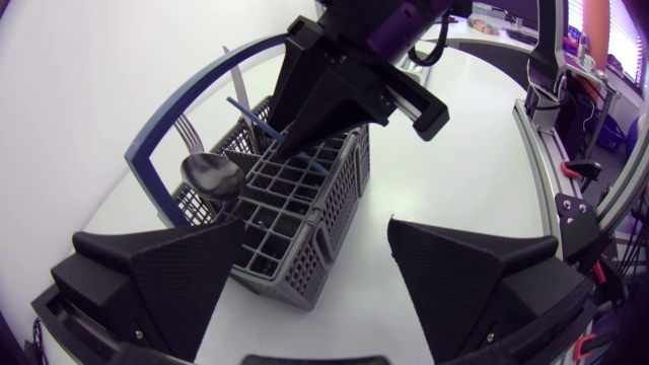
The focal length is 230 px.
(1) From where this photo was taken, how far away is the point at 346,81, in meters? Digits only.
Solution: 0.121
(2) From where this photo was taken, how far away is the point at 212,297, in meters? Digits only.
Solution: 0.067
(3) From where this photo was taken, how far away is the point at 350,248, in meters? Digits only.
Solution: 0.253
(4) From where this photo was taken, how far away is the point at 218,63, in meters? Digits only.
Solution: 0.135
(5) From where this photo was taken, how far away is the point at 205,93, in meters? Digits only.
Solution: 0.706
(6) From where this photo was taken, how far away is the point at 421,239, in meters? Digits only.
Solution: 0.075
